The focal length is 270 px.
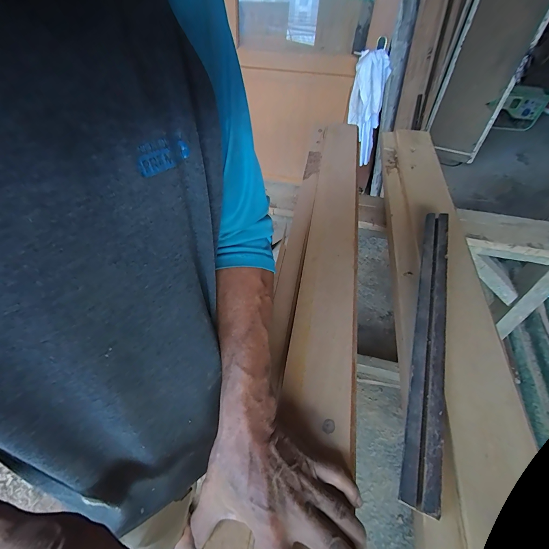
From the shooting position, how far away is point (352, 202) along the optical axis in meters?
0.589

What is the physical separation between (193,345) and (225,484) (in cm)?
13.0

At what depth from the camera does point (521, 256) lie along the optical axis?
24.12 inches

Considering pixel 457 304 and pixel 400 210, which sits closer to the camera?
pixel 457 304

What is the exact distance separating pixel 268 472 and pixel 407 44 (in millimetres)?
1934

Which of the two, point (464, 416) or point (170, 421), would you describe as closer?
point (170, 421)

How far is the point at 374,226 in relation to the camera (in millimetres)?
616

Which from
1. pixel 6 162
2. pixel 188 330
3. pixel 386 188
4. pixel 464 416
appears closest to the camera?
pixel 6 162

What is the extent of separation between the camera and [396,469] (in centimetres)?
101.7

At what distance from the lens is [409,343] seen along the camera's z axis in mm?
395

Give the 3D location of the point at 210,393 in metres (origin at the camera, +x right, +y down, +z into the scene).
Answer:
(-0.074, 0.138, 0.318)

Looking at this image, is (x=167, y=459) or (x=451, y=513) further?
(x=167, y=459)

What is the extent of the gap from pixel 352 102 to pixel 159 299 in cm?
168.9

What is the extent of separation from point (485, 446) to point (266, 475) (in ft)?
0.822

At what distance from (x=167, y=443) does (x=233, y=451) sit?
92 millimetres

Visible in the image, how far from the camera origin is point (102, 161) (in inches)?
5.55

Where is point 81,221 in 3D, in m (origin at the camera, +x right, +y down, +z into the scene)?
(-0.098, -0.027, 0.139)

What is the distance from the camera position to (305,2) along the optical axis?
1.350 m

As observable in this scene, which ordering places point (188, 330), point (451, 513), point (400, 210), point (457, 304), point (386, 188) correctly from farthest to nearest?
point (386, 188)
point (400, 210)
point (457, 304)
point (451, 513)
point (188, 330)

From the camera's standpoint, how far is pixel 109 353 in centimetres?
18.7

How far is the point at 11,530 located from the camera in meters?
0.232

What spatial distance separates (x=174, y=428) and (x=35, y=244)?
245mm

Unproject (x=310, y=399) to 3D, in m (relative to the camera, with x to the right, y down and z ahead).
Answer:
(0.044, 0.152, 0.333)
